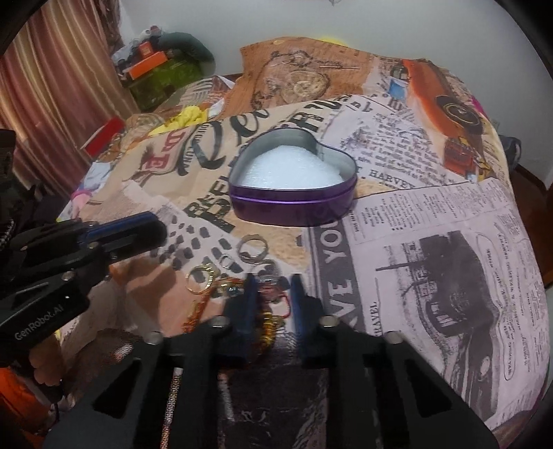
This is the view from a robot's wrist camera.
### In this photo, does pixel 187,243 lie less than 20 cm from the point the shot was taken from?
yes

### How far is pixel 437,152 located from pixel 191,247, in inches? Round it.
11 in

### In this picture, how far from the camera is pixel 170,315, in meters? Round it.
0.12 m

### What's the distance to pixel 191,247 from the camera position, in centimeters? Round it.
15 cm

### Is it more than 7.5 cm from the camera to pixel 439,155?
yes

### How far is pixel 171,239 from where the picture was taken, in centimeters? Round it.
17 cm

